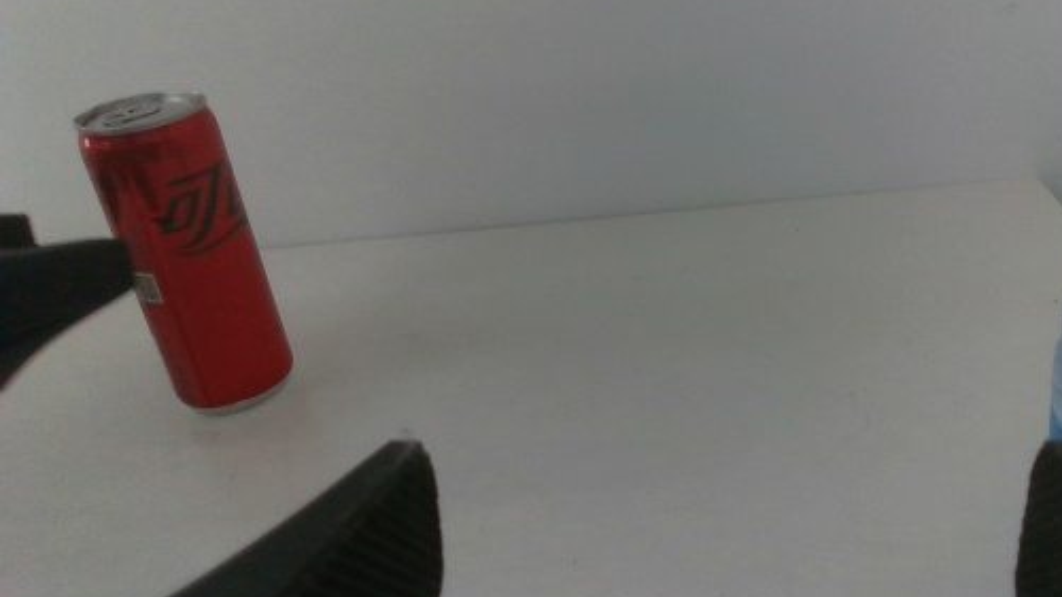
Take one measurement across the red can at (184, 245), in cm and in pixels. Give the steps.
Actual span ≈ 15.4 cm
Opposite edges: (135, 95), (239, 408)
Apparent span = √((239 − 135)² + (408 − 95)²) = 330 px
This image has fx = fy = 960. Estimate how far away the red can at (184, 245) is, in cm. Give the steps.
Distance from the camera = focal length × actual span ÷ apparent span = 960 × 15.4 ÷ 330 = 44.8 cm
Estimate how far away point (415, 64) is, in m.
0.603
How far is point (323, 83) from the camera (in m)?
0.608
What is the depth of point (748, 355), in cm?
47.8
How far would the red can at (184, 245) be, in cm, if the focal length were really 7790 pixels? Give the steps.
Distance from the camera = focal length × actual span ÷ apparent span = 7790 × 15.4 ÷ 330 = 363.5 cm
